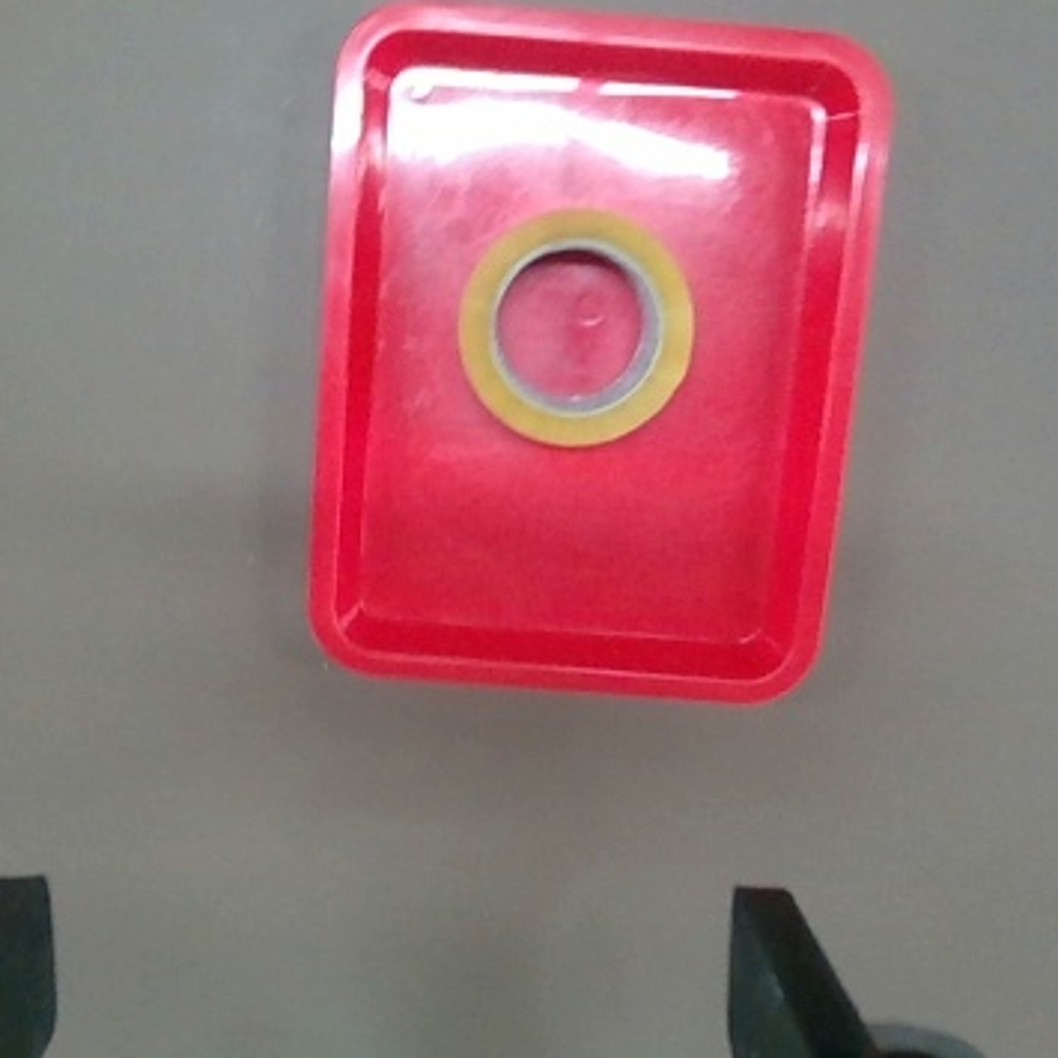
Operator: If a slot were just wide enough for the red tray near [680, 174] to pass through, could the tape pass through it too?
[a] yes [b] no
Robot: [a]
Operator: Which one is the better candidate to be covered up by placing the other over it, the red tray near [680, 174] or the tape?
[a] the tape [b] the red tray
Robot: [a]
